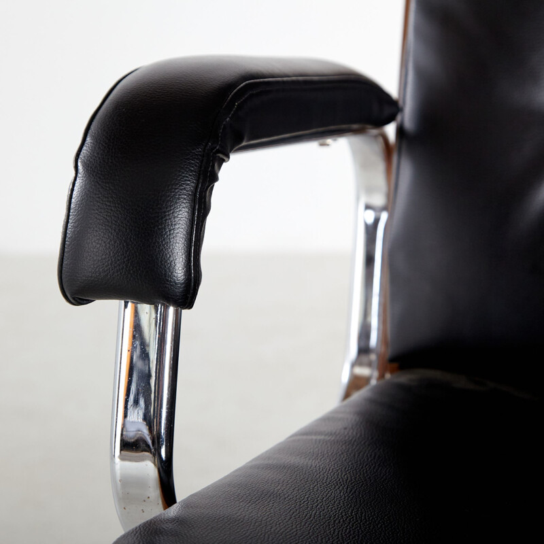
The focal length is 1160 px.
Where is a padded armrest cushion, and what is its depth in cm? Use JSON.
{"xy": [183, 162], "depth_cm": 64.4}
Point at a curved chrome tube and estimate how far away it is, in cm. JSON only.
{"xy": [162, 353], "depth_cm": 67.7}
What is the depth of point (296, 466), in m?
0.698
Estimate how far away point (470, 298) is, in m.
0.908
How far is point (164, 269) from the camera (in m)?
0.634
